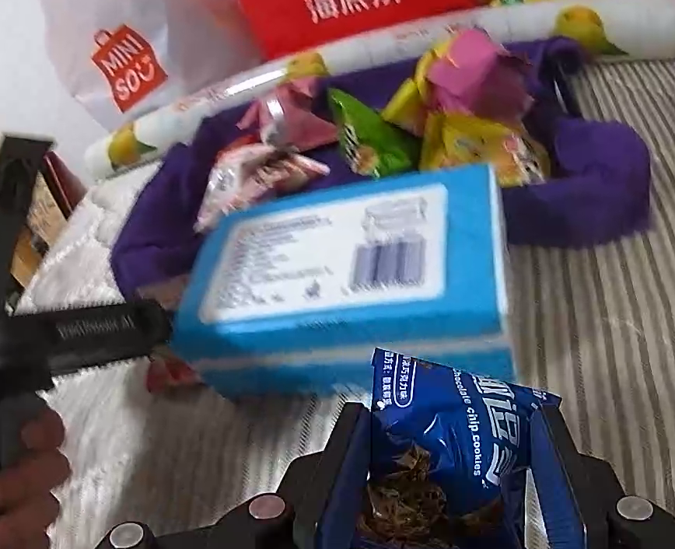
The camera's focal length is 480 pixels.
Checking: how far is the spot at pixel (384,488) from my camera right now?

10.6 centimeters

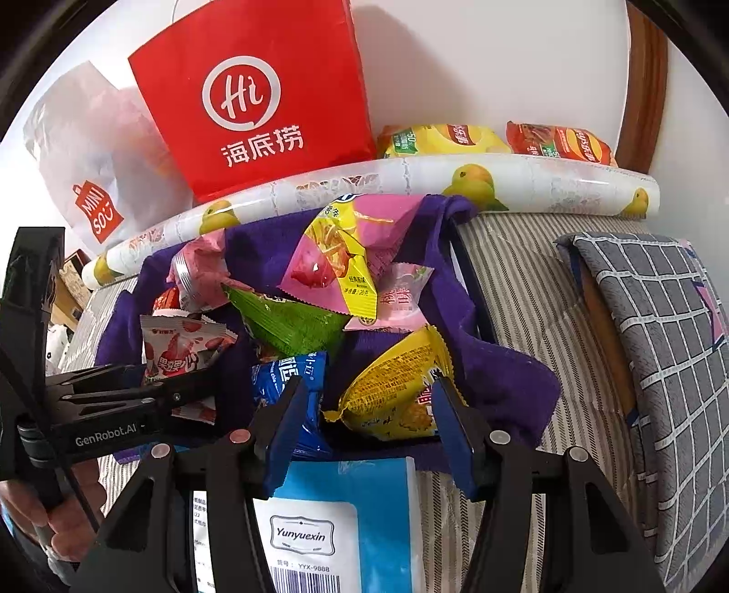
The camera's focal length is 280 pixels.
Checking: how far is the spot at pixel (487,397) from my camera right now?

13.2 centimeters

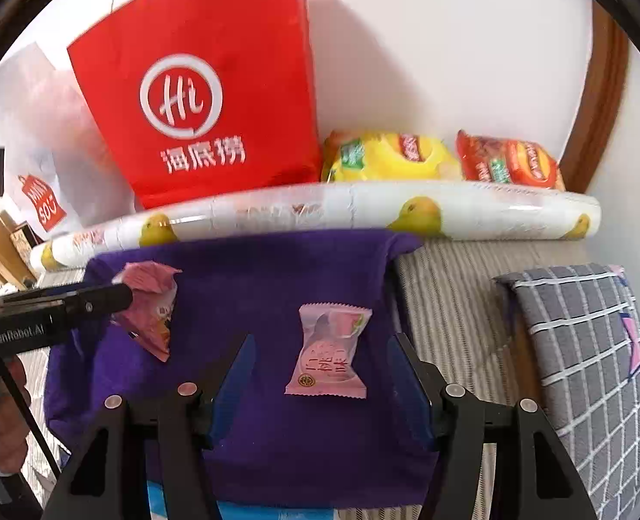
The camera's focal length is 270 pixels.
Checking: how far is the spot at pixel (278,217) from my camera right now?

22.0 centimeters

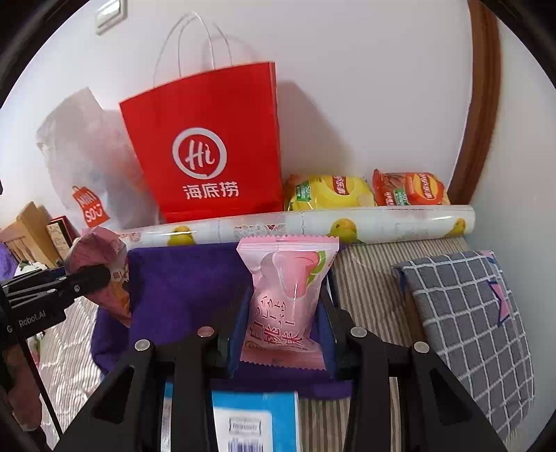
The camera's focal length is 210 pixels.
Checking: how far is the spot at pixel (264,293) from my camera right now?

10.7 centimeters

